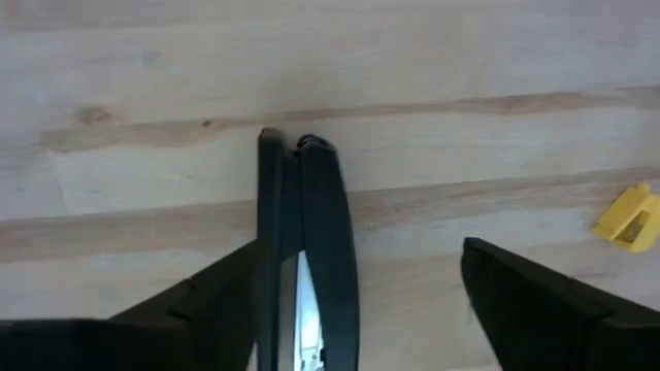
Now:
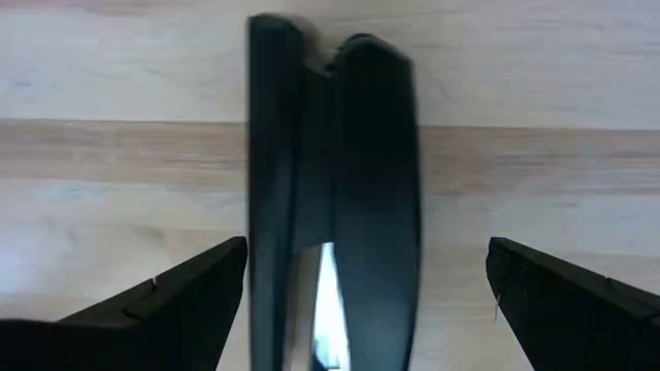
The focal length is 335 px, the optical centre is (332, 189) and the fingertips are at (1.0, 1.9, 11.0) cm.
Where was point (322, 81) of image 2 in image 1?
[294, 164]
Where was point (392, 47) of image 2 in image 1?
[326, 144]
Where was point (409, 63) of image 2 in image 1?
[336, 152]
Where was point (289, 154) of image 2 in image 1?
[278, 201]
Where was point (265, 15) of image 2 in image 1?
[265, 130]
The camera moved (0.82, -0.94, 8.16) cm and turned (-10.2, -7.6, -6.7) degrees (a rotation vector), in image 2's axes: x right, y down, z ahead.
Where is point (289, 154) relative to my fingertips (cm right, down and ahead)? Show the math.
Same point in image 1: (278, 201)
Lens distortion: small
Without the rotation = (278, 201) rotated by (10.2, 7.6, 6.7) degrees = (325, 137)
Parallax in x = 325 - 289 = 36 px
Pixels from centre = 325 - 332 = -7 px
Depth = (focal length * move right - pixels from centre * move ahead) / parallax = (335 * 0.82 - (-7) * 8.16) / 36 = (274.7 - (-57.12)) / 36 = 331.82 / 36 = 9.2 cm
Right of the camera = (x - centre x) * depth / focal length = (289 - 332) * 9.2 / 335 = -1.2 cm
Down from the camera = (y - centre y) * depth / focal length = (154 - 189) * 9.2 / 335 = -1.0 cm
Offset = (right, down, depth) - fingertips = (-1.2, -1.0, 9.2) - (1.0, 1.9, 11.0) = (-2.2, -2.9, -1.8) cm
Is that point where the fingertips would close? no
